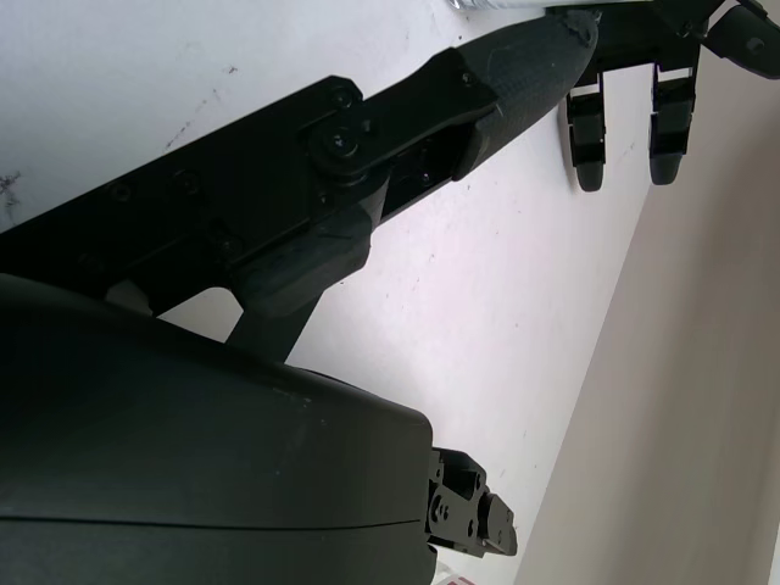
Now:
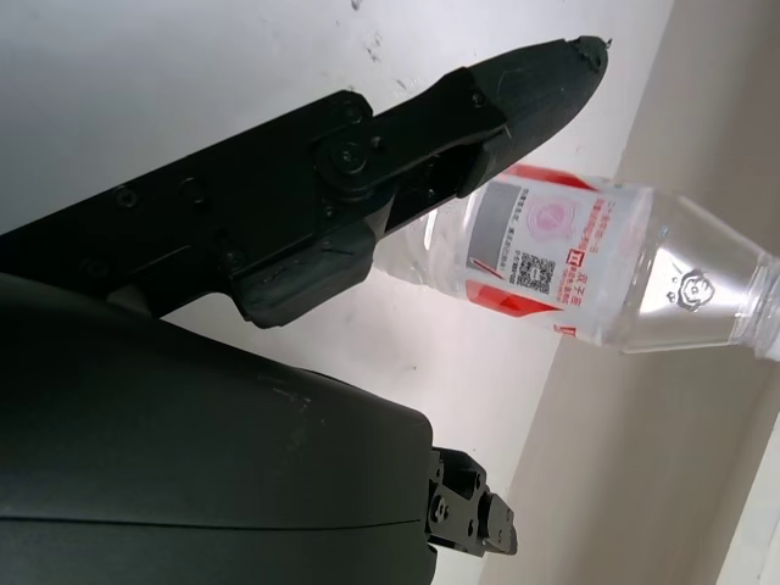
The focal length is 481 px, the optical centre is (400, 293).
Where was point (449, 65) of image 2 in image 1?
hidden
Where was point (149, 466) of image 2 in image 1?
on the gripper
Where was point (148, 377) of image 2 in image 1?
on the gripper
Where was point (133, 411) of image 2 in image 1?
on the gripper
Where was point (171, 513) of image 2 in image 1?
on the gripper
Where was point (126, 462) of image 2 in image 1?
on the gripper
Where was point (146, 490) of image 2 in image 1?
on the gripper
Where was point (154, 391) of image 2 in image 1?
on the gripper
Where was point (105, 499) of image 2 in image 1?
on the gripper
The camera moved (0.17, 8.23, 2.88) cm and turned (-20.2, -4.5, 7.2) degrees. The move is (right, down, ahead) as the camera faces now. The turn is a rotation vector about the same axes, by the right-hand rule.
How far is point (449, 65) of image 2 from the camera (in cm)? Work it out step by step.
Match in image 1: hidden, so can't triangulate
Estimated depth ≈ 24.0 cm
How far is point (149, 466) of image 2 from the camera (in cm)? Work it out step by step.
Match in image 1: it moves with the camera, so can't triangulate
Estimated depth ≈ 5.3 cm
